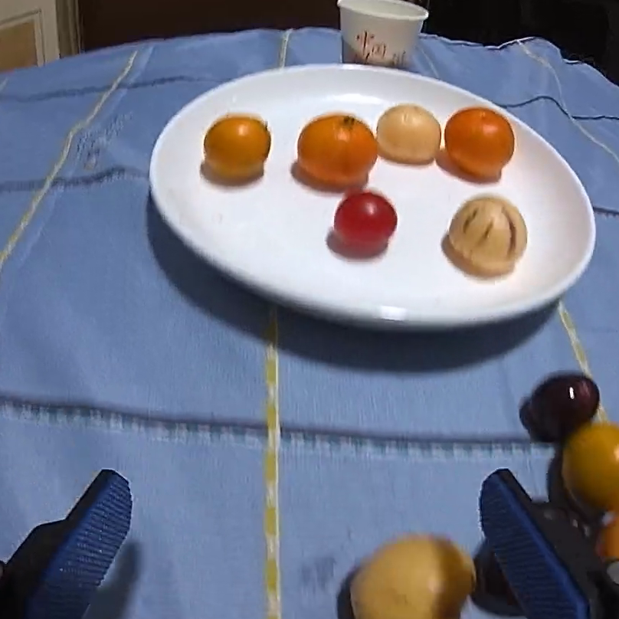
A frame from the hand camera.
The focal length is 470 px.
Suppose the striped pale melon seen at (486, 234) and the yellow-orange tomato seen at (237, 146) trade spots. Would the striped pale melon seen at (486, 234) then be the one farther right in the image? no
Would the striped pale melon seen at (486, 234) have to shift left in the image to move horizontally toward the paper cup seen at (381, 30)? yes
If I drag the pale yellow fruit seen at (411, 597) straight toward the yellow-orange tomato seen at (237, 146), which way does it move in the image, left or right? left
